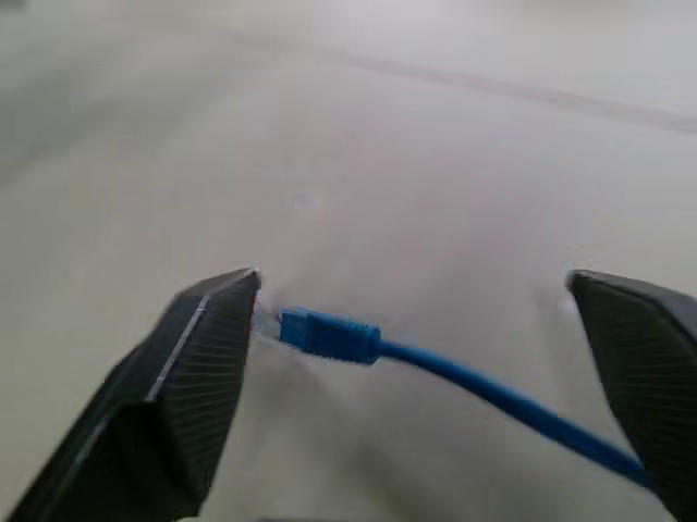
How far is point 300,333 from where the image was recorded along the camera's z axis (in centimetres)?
10.2

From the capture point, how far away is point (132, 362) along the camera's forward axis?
0.062 meters

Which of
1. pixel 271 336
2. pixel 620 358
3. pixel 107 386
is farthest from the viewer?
pixel 271 336

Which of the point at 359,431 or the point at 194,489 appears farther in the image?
the point at 359,431

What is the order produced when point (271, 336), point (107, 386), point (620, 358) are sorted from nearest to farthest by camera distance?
1. point (107, 386)
2. point (620, 358)
3. point (271, 336)

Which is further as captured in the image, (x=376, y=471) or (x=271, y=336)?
(x=271, y=336)

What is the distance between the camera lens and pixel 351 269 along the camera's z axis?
0.124m

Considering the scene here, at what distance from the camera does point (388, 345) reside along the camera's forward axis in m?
0.103

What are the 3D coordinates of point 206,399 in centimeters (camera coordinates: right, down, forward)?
(-2.2, 2.3, 7.0)

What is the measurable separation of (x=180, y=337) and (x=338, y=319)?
45 mm

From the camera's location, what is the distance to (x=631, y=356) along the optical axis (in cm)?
7.7

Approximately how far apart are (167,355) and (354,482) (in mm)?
50

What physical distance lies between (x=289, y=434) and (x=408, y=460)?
2.8 centimetres

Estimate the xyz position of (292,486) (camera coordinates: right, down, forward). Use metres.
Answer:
(-0.010, 0.048, 0.089)

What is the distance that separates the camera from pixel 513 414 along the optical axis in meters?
0.080

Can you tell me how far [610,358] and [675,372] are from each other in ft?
0.053

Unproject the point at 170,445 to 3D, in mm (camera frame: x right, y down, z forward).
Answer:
(-25, 27, 61)

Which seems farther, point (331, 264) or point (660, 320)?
point (331, 264)

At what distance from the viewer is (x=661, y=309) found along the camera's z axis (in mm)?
71

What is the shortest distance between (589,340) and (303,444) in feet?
0.215

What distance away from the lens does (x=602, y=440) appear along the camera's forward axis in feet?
0.247

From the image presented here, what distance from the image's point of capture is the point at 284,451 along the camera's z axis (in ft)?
0.311

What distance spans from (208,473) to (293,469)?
2.7cm
